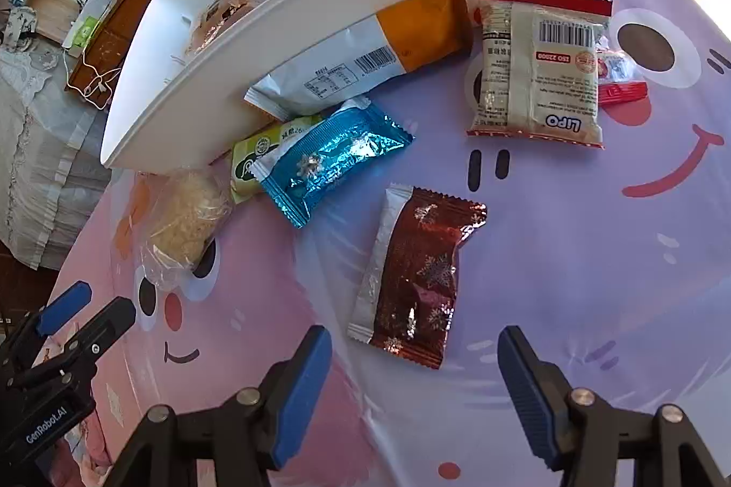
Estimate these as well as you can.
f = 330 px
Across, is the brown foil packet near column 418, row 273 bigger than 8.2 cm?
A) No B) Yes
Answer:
A) No
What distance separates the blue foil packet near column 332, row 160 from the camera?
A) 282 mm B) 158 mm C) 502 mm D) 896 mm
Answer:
B) 158 mm
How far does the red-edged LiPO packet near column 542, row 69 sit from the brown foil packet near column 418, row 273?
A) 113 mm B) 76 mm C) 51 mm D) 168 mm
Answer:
A) 113 mm
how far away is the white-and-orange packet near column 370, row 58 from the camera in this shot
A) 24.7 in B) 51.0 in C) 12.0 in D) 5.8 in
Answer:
D) 5.8 in
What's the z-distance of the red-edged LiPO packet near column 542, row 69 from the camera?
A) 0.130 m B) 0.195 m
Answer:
A) 0.130 m
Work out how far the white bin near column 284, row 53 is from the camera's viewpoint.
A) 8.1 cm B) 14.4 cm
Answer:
B) 14.4 cm
